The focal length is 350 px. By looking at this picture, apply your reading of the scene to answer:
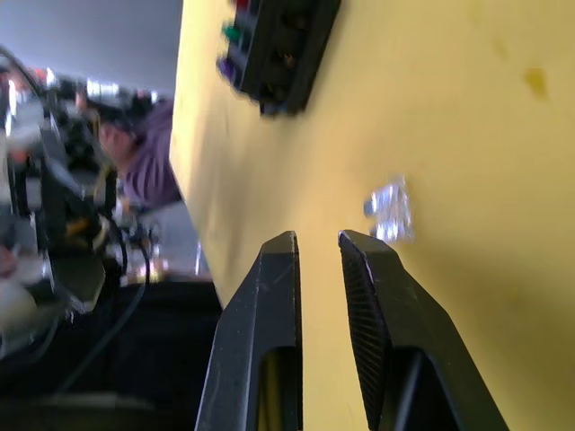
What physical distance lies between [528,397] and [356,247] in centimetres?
4.6

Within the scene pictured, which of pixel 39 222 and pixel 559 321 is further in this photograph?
pixel 39 222

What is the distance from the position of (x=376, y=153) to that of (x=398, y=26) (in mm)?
39

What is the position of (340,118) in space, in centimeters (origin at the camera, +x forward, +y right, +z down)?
(13.6, 2.0, -3.7)

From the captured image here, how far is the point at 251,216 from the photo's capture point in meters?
0.220

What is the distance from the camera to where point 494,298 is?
0.077 meters

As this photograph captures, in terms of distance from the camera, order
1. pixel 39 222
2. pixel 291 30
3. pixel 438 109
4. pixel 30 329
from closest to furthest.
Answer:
pixel 438 109
pixel 291 30
pixel 39 222
pixel 30 329

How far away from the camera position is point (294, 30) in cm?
14.0

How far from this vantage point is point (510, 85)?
0.250 ft

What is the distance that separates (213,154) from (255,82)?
166mm

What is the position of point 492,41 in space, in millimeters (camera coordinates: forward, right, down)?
(80, 47, -39)

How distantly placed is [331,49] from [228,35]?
0.156ft

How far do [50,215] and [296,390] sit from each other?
22.4 cm

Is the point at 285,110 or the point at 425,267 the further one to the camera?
the point at 285,110

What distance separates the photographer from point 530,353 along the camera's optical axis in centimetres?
7.1

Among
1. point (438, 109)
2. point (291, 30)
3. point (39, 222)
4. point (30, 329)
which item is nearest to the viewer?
point (438, 109)

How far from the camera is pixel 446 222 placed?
0.090 m

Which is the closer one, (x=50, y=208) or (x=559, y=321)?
(x=559, y=321)

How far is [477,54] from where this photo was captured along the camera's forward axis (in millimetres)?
84

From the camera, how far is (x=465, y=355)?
0.197 ft

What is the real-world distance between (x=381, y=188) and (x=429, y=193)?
0.020 m

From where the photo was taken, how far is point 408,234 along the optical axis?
0.102m

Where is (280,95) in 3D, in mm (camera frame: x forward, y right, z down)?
(154, -3, -51)
